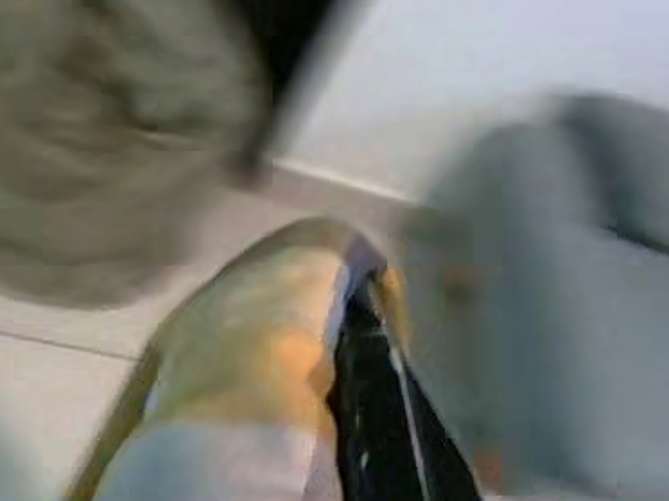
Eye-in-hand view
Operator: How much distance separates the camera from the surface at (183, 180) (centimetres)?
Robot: 83.6 cm
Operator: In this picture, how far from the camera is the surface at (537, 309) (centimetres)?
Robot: 93.4 cm
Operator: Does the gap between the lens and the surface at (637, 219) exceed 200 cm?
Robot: No
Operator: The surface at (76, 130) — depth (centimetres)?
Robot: 78.7 cm
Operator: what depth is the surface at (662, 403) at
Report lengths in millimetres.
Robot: 863 mm
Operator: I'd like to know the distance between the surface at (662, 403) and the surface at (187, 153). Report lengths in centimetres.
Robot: 61.8 cm
